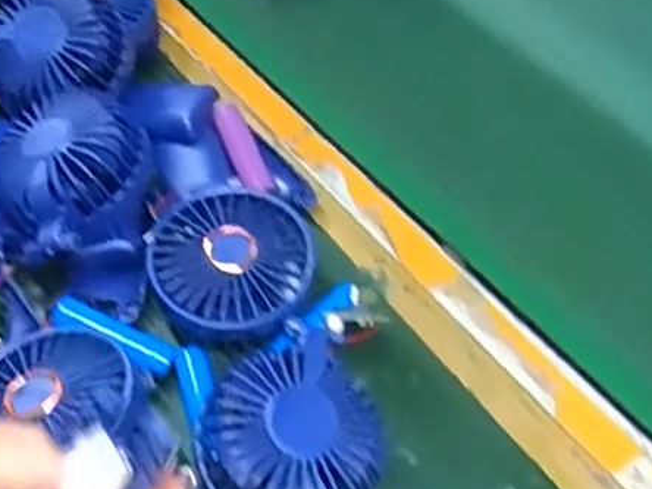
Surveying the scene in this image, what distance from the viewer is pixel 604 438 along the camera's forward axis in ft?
1.405

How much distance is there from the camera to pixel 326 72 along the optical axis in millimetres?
1009

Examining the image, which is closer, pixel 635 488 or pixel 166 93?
pixel 635 488

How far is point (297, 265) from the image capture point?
0.451m

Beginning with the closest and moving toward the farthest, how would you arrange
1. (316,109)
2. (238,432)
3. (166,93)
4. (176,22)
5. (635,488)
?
1. (238,432)
2. (635,488)
3. (166,93)
4. (176,22)
5. (316,109)

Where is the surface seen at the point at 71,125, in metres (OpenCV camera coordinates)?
(-0.140, -0.065, 0.460)

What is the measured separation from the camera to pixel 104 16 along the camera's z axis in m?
0.517

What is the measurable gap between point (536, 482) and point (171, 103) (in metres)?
0.311

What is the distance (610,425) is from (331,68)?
657 millimetres

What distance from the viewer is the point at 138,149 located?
0.464m

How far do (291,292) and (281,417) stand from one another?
0.277ft

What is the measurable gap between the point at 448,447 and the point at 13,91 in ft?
1.080

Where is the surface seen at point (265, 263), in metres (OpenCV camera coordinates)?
(-0.032, 0.010, 0.446)

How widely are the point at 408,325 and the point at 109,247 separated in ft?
0.560

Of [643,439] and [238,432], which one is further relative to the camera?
[643,439]

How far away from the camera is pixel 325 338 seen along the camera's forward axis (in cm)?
42.4

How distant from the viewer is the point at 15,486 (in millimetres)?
261

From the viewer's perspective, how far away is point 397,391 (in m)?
0.441

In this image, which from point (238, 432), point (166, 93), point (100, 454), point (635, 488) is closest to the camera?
point (100, 454)

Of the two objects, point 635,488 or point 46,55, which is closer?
point 635,488

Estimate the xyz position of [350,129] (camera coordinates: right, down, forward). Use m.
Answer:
(0.029, -0.141, 1.050)

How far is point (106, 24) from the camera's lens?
1.701ft
